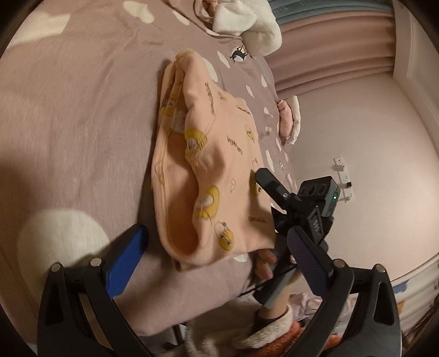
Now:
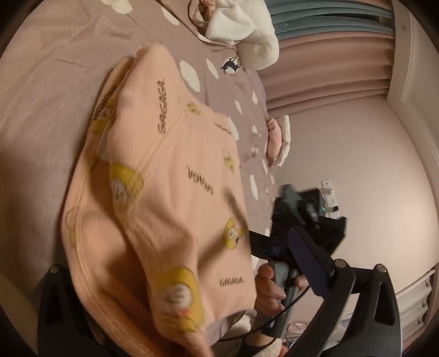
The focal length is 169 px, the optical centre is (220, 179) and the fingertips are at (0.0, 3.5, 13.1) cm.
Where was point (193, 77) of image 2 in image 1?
[211, 70]
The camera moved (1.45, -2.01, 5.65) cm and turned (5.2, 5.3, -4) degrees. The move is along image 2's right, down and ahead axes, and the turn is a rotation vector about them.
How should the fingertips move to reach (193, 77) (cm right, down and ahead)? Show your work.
Same point in image 1: (211, 70)
Lens distortion: too large to triangulate
Depth ≈ 24.3 cm
Right of the camera ≈ -4.5 cm
Down from the camera ≈ -17.1 cm
From the fingertips = (right, down, depth) − fingertips = (-4.5, -17.1, 24.3) − (0.0, 3.5, 13.1) = (-4.5, -20.6, 11.2) cm
Between the fingers? no
